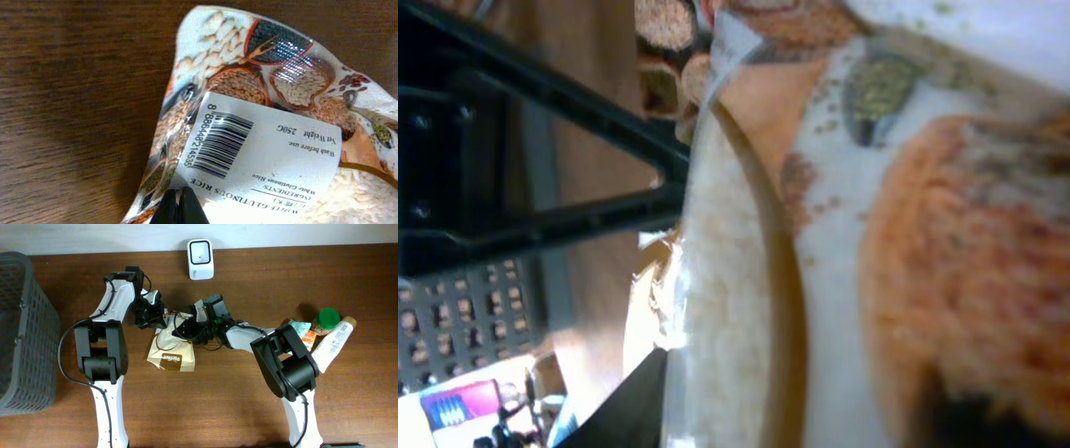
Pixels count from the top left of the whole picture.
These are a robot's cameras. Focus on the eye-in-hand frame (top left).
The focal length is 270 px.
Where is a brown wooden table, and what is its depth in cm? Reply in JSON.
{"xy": [31, 106], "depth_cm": 6.0}
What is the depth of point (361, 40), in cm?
10.8
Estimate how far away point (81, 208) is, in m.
0.085
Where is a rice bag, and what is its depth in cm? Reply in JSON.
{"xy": [330, 197], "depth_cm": 9.5}
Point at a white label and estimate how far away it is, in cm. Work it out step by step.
Pixel: (279, 156)
Edges: (188, 140), (333, 178)
Span in pixels = √((333 − 188)² + (178 − 140)²) = 150 px
Real span ≈ 5.2 cm
Distance = focal length × real span ÷ span in pixels = 270 × 5.2 ÷ 150 = 9.4 cm
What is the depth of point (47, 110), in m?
0.063
